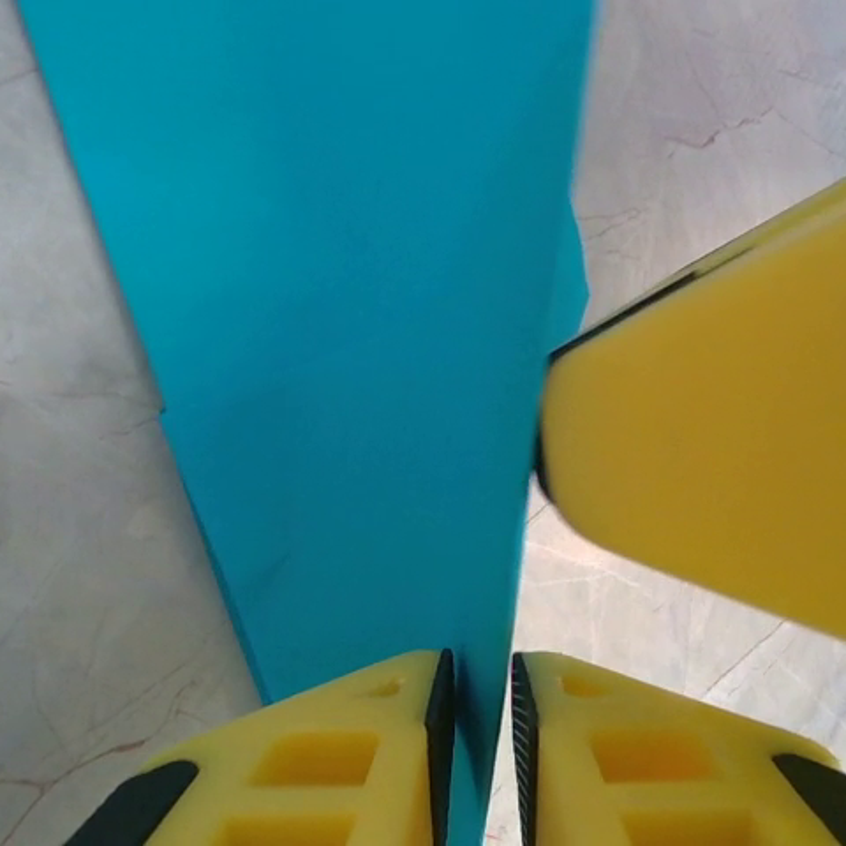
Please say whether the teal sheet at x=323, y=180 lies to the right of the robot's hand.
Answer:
No
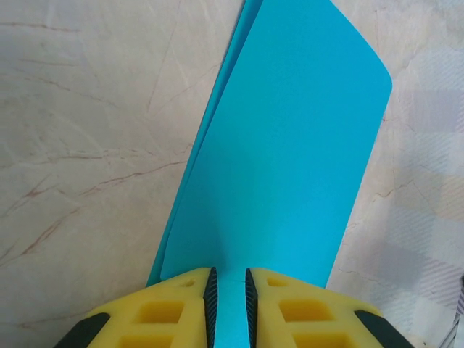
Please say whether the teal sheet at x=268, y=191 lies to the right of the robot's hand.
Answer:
Yes
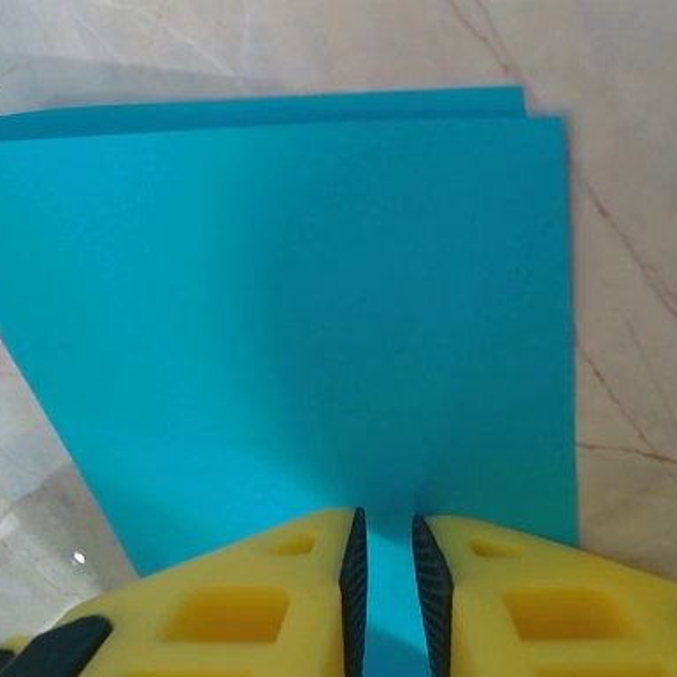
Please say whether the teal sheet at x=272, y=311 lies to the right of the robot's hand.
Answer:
No
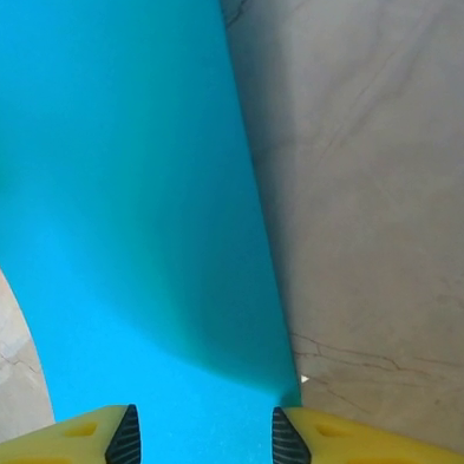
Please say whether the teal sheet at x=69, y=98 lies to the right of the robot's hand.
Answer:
No
